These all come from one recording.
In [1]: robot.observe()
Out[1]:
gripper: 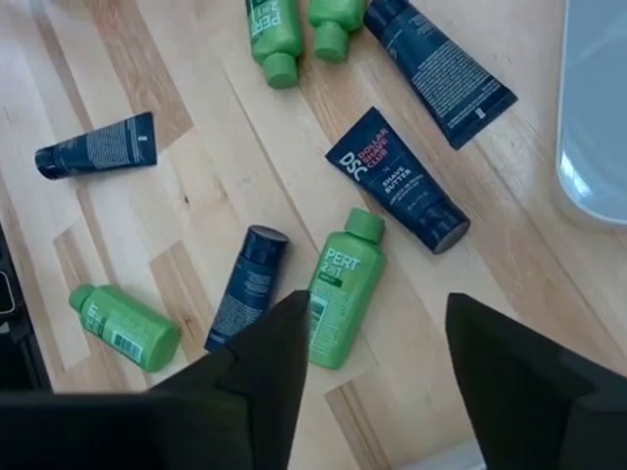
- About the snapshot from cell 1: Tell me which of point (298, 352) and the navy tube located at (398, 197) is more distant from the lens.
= navy tube located at (398, 197)
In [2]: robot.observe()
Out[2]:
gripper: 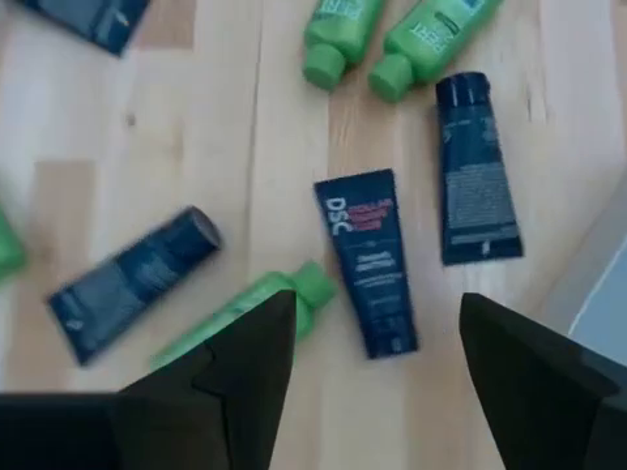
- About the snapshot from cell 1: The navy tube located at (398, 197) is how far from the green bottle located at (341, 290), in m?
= 0.064
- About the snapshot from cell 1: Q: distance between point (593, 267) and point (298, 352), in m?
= 0.206
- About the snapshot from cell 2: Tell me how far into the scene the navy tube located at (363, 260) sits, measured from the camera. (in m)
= 0.219
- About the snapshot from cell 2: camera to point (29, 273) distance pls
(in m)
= 0.254
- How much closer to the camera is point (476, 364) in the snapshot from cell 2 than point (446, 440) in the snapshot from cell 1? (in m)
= 0.152
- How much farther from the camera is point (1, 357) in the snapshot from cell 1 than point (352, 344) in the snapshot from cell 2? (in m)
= 0.167
